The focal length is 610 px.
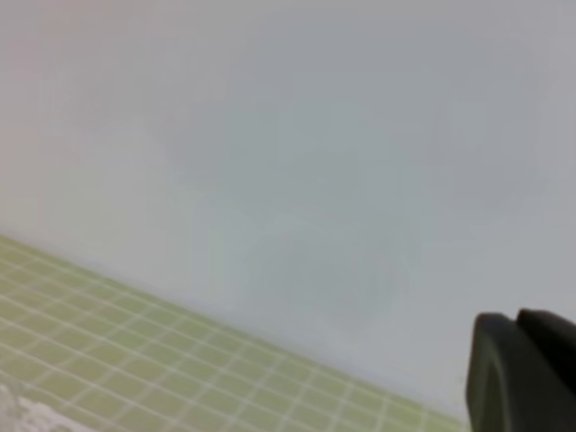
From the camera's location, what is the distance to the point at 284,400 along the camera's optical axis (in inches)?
26.37

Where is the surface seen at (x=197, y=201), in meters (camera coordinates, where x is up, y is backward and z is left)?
(0.018, -0.742, 0.111)

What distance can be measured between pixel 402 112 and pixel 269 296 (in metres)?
0.28

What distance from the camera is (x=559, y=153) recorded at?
58.1 cm

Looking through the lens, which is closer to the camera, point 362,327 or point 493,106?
point 493,106

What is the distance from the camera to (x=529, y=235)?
616 millimetres

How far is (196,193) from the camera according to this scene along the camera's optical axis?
2.424 feet

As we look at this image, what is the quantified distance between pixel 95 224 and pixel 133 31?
260mm

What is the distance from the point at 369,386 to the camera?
0.75 metres

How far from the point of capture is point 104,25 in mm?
708

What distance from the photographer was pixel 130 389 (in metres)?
0.62

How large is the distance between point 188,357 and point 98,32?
392 millimetres

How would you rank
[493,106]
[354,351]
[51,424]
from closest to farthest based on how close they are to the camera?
[51,424]
[493,106]
[354,351]

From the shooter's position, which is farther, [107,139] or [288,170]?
[107,139]

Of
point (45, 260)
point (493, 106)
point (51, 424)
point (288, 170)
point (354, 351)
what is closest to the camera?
point (51, 424)

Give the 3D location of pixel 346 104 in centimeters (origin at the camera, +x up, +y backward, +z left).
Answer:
(11.6, -63.6, -6.1)

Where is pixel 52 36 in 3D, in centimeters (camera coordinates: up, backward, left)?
(21.5, -73.7, 28.2)

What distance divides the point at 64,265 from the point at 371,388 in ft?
1.45

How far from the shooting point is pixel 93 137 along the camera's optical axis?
0.76 metres

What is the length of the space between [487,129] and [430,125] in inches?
2.12

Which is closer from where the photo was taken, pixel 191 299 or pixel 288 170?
pixel 288 170

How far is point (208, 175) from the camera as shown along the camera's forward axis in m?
0.72

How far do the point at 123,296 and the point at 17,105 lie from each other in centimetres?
28.1
